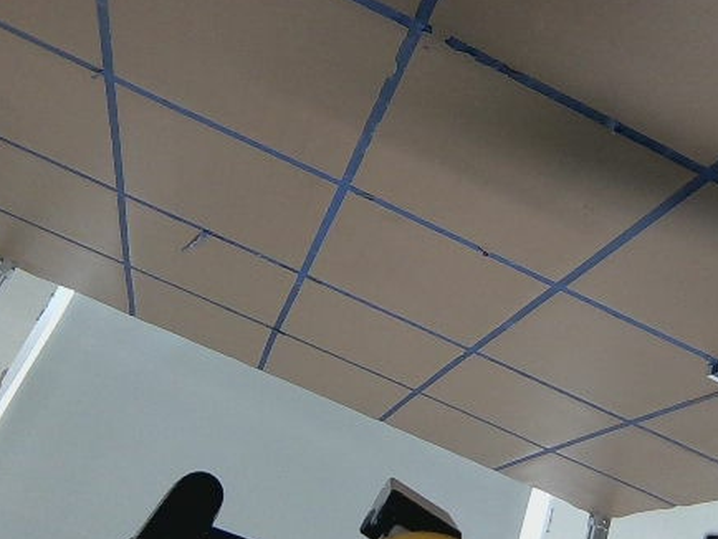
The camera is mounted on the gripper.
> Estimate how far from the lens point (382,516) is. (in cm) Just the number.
25.1
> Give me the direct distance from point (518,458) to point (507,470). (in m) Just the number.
0.095
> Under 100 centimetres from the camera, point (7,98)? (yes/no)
Yes
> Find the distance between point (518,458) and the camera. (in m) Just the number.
1.316
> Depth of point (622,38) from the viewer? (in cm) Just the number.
47.9
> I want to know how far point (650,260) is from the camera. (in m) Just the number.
0.672
